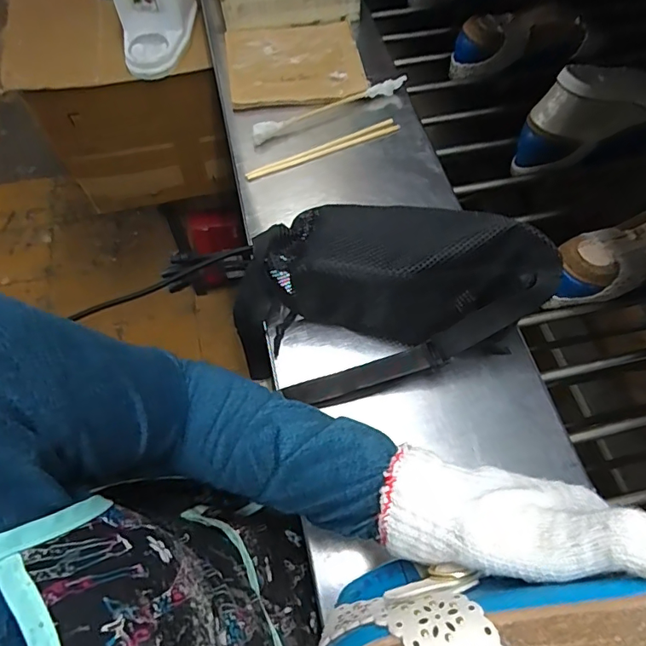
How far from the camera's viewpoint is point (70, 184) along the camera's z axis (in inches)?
63.44

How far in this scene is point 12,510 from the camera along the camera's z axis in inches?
6.46

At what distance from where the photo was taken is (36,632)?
5.90 inches

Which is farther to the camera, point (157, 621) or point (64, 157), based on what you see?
point (64, 157)

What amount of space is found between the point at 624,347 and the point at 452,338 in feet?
2.961

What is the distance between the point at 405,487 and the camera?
0.248m

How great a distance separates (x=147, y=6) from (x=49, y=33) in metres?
0.413

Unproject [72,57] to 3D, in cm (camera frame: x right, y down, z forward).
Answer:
(-51.7, -54.7, 100.3)

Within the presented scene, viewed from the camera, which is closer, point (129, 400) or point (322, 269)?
point (129, 400)

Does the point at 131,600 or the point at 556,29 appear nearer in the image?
the point at 131,600

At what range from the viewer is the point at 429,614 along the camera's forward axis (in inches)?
8.06

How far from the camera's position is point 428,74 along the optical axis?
72.1 centimetres

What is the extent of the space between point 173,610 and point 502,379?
1.103 feet

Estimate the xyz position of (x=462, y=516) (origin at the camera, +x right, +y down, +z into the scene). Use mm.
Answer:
(66, 92, 231)

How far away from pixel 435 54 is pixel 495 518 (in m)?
0.713

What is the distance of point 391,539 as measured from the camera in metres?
0.252

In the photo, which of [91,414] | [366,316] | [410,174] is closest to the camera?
[91,414]

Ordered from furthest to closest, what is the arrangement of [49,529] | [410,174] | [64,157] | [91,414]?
1. [64,157]
2. [410,174]
3. [91,414]
4. [49,529]

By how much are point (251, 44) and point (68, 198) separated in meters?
1.198

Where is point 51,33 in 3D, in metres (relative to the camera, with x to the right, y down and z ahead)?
(-0.566, -0.604, 1.016)

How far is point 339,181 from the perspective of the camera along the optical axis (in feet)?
1.851

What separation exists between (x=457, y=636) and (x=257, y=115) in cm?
57.7

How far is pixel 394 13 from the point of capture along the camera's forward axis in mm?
804
